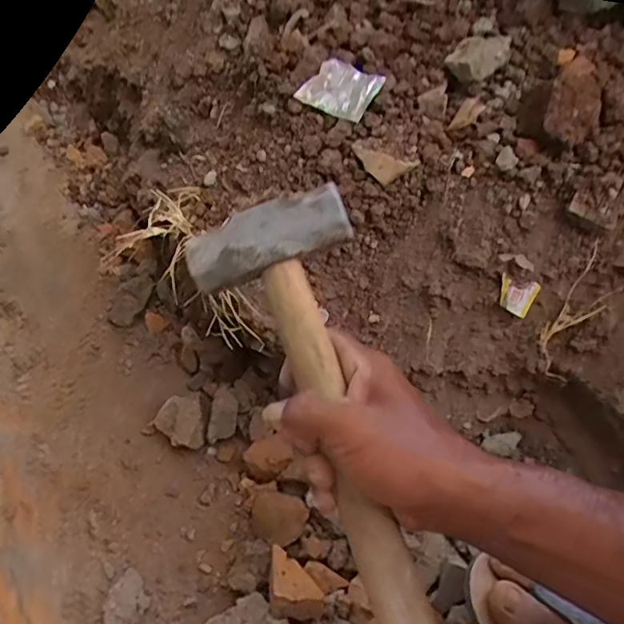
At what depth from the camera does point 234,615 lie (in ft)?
1.92

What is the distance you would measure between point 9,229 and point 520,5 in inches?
31.18

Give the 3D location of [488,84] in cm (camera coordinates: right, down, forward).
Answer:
(17.5, -22.5, 59.0)

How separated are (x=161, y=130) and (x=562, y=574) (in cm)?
67.4

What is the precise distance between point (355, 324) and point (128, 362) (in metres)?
0.36

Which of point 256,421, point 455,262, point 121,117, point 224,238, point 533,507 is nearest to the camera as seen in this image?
point 533,507

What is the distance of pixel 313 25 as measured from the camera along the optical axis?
2.254 feet

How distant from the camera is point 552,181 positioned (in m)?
0.53

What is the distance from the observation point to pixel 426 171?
22.00 inches

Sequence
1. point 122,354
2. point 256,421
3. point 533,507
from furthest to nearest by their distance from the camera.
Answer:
point 122,354
point 256,421
point 533,507

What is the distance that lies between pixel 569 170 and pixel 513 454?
0.892ft

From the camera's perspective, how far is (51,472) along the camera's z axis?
697 millimetres

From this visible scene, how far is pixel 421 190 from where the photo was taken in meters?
0.55

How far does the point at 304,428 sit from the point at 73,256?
69.3 cm

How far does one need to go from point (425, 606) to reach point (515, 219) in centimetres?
33.6

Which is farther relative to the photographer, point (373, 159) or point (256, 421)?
point (256, 421)

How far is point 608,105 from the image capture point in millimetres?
542

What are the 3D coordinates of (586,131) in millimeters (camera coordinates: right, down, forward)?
(240, -158, 521)

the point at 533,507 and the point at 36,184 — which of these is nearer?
the point at 533,507

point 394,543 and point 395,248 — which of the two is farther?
point 395,248

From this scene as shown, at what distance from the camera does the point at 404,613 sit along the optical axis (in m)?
0.33

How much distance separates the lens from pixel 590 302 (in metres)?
0.53

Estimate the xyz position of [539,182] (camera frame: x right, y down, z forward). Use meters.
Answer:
(0.202, -0.115, 0.528)
